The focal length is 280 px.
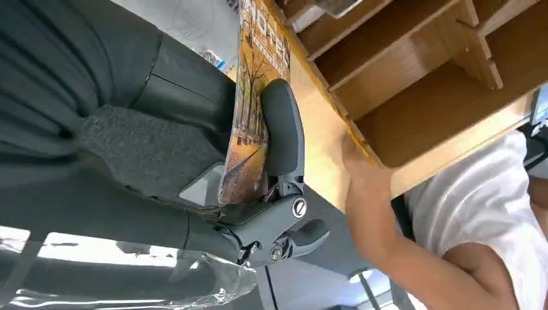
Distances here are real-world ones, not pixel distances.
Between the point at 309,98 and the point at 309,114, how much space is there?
0.083 feet

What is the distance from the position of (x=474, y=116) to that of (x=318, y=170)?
26.3cm

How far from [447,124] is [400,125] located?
0.034 meters

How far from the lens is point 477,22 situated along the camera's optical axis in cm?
17.7

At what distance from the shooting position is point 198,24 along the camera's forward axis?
20.9 cm

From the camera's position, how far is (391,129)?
23.5 centimetres

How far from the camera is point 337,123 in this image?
389mm

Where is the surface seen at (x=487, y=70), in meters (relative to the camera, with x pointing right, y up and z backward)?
(0.150, 0.061, -0.195)

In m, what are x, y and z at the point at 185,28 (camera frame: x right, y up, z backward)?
(-0.067, 0.097, -0.209)

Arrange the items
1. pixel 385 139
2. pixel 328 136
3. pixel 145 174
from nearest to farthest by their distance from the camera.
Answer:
pixel 385 139
pixel 328 136
pixel 145 174

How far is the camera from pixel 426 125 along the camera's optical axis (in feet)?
0.721

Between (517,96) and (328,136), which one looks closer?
(517,96)

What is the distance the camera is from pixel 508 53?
21.0cm

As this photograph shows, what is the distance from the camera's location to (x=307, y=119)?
0.363 metres

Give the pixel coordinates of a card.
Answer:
[249, 128]

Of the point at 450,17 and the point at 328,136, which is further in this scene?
the point at 328,136

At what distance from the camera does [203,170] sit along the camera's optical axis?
5.049ft

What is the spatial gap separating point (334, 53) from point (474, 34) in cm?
9.1
